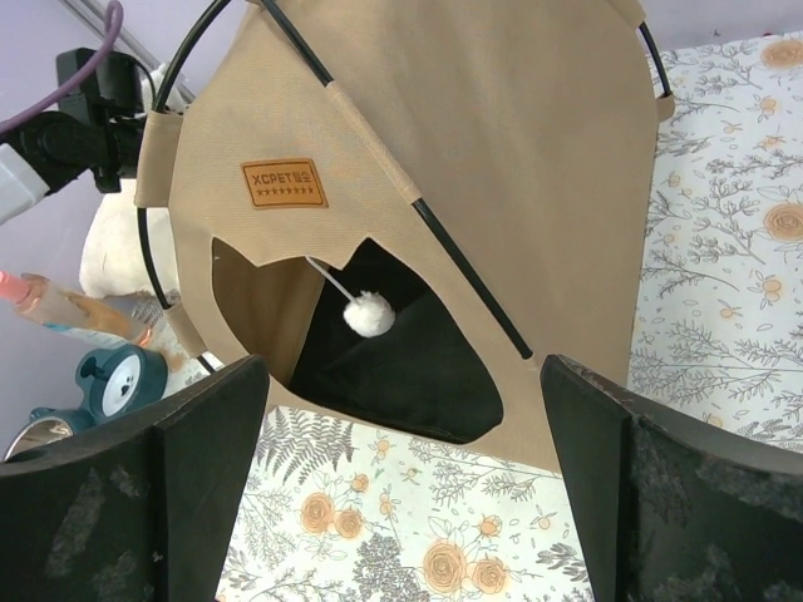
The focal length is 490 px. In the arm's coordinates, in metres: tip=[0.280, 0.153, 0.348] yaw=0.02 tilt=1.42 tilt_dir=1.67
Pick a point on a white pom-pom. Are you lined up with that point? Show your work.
White pom-pom: pixel (369, 314)
Where the gripper would land, going straight down: (580, 510)
Error right in the image: about -0.118 m
Error up in the image: about 0.139 m
Image right, in the arm's axes = (cos(yaw), sin(yaw)) = (cos(0.02), sin(0.02)) = (1.000, 0.020)
Image up, in the arm's axes = (-sin(yaw), cos(yaw)) = (-0.020, 1.000)
Move = error right * image right + error up * image up = -0.118 * (1.000, 0.020) + 0.139 * (-0.020, 1.000) = (-0.121, 0.137) m
Target = tip + move = (0.280, 0.153) + (-0.121, 0.137) = (0.159, 0.290) m
Length of the move = sqrt((-0.121)^2 + 0.137^2) = 0.183 m
Lined up (within 0.02 m)? 0.183 >= 0.02, so no
